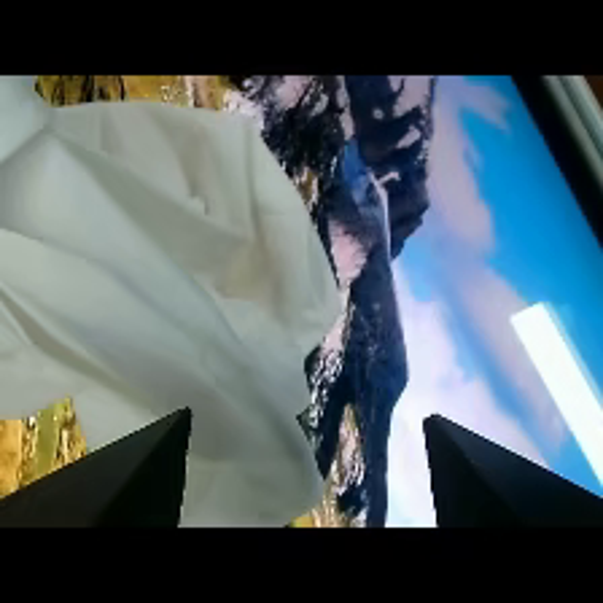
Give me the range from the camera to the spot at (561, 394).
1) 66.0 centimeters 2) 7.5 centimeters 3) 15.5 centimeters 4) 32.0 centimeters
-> 1
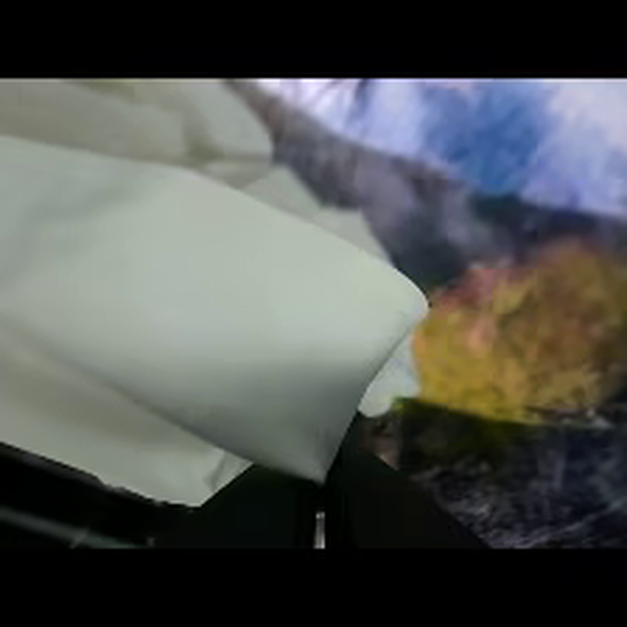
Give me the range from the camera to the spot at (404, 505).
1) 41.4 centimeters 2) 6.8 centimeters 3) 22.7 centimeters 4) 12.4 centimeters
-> 4
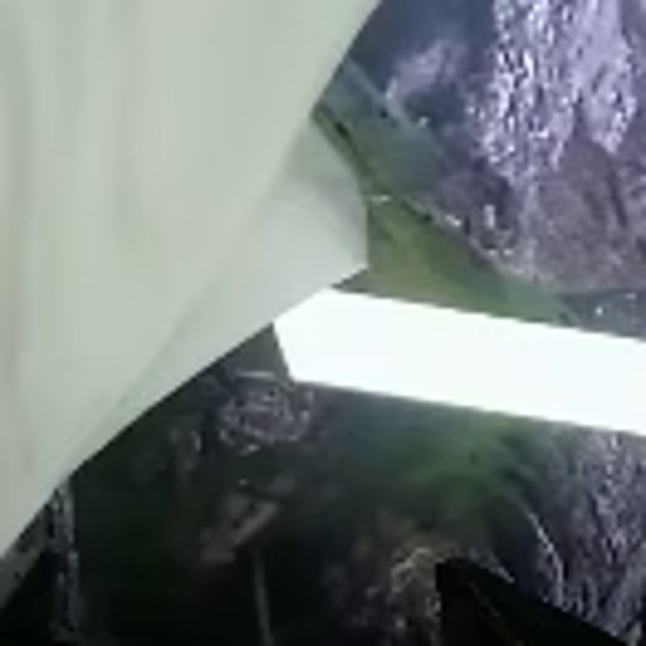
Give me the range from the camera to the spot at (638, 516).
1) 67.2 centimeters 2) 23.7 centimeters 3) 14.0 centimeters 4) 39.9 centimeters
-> 4
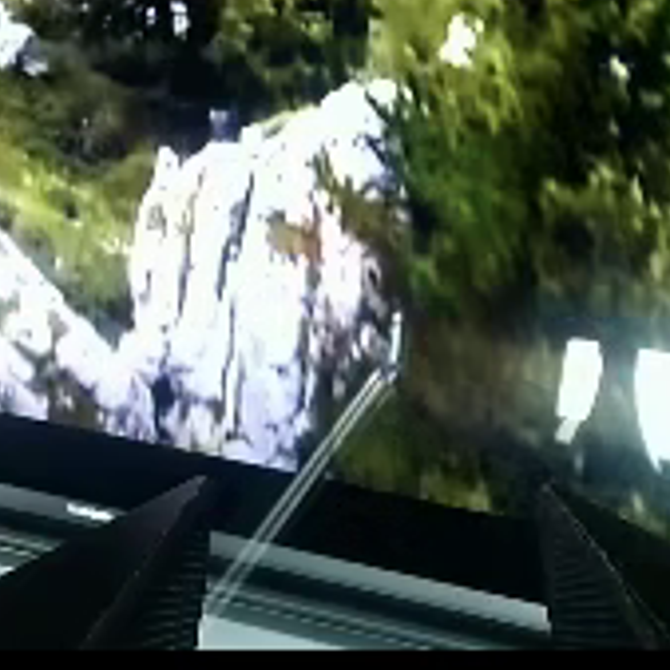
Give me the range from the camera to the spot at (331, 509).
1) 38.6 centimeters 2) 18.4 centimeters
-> 1
